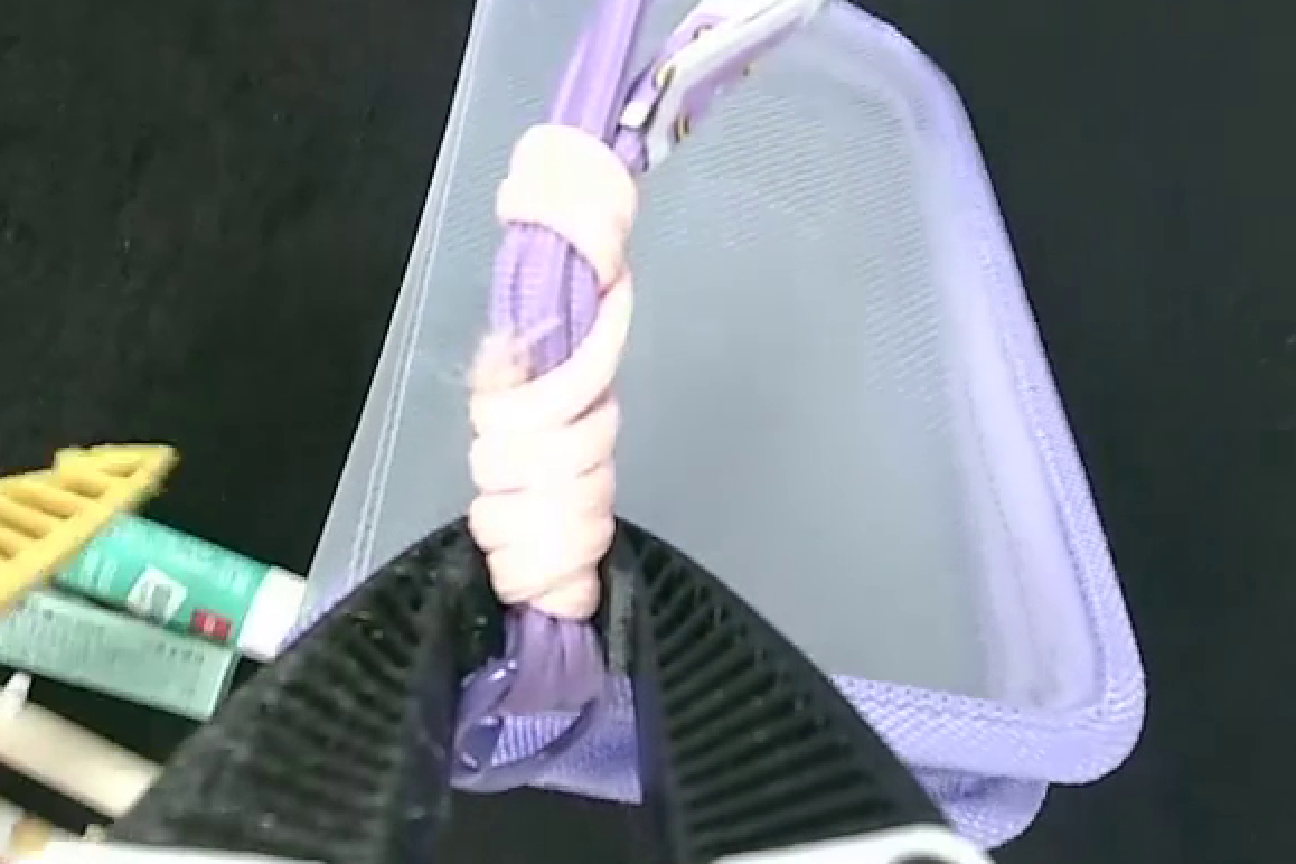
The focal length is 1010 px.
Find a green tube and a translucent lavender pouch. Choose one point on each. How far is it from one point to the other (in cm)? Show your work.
Green tube: pixel (151, 569), depth ≈ 23.9 cm
Translucent lavender pouch: pixel (847, 439), depth ≈ 25.9 cm
Offset in the image plane ≈ 17.1 cm
Depth offset = 25.9 − 23.9 = 2.0 cm
Straight-line distance = √(offset in the image plane² + depth offset²) = √(17.1² + 2.0²) = 17.2 cm
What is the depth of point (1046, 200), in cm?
28.5
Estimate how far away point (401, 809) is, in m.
0.086
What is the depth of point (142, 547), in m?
0.239
